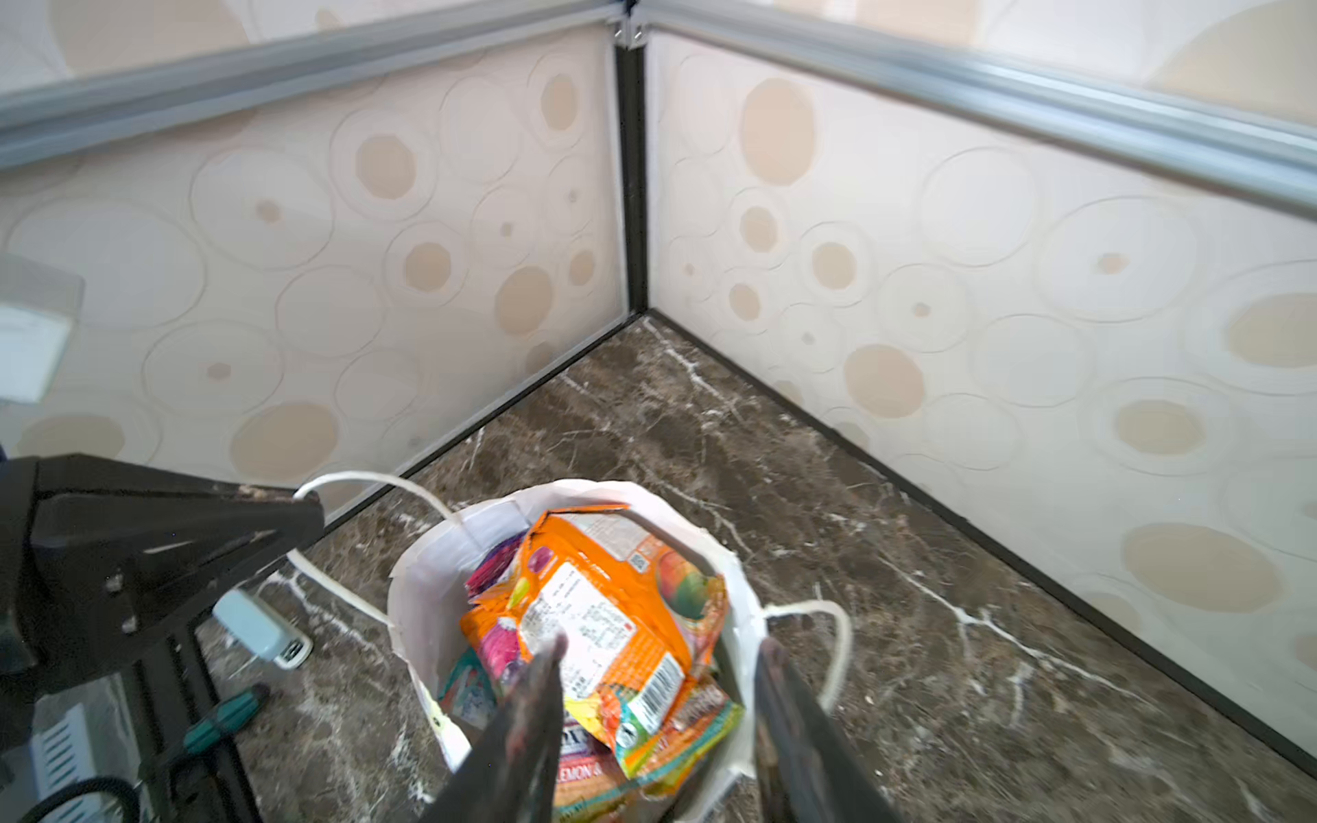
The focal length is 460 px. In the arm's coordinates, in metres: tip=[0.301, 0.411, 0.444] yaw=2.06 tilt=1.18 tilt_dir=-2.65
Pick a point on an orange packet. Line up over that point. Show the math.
Orange packet: at (605, 605)
Where the gripper would land: (655, 773)
Error right in the picture ≈ -0.030 m
Error up in the picture ≈ 0.075 m
Picture right, in the arm's axes = (cos(yaw), sin(yaw)) = (cos(2.06), sin(2.06)) = (-0.470, 0.883)
Picture up, in the arm's axes = (-sin(yaw), cos(yaw)) = (-0.883, -0.470)
Move = error right × picture right + error up × picture up = -0.030 × (-0.470, 0.883) + 0.075 × (-0.883, -0.470) = (-0.052, -0.062) m
Goal = tip + move = (0.301, 0.411) + (-0.052, -0.062) = (0.249, 0.349) m
Distance to move = √((-0.052)² + (-0.062)²) = 0.081 m
Lined up before moving (within 0.02 m)? 0.081 ≥ 0.02, so no
